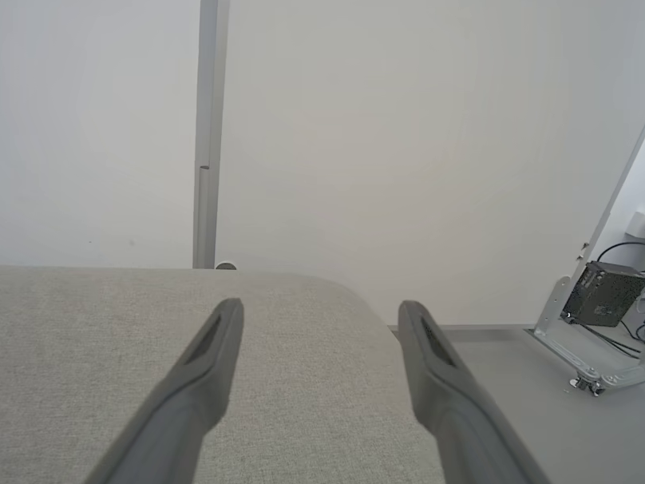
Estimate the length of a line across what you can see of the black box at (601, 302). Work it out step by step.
True size ≈ 22.5 cm
Opposite edges: (590, 325), (621, 265)
Apparent size = √((621 − 590)² + (325 − 265)²) = 68 px
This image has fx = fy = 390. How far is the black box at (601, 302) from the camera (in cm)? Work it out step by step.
Distance = focal length × true size / apparent size = 390 × 22.5 / 68 = 129.0 cm
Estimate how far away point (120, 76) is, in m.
0.57
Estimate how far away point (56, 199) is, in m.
0.61
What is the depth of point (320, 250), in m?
0.82
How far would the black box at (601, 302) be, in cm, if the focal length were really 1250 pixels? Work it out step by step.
Distance = focal length × true size / apparent size = 1250 × 22.5 / 68 = 413.6 cm
